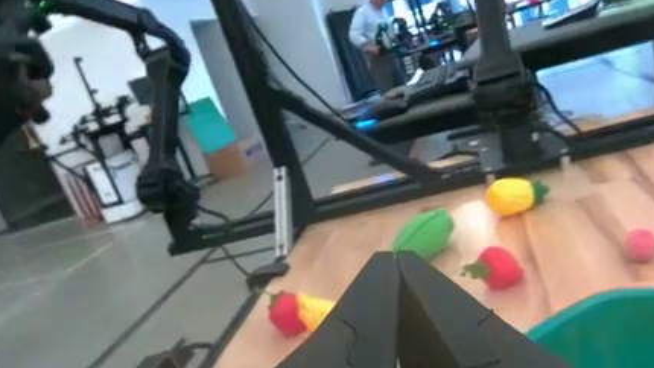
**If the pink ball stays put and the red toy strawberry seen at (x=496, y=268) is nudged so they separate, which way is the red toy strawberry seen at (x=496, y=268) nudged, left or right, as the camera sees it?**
left

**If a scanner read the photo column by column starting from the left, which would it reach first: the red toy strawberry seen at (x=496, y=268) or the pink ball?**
the red toy strawberry

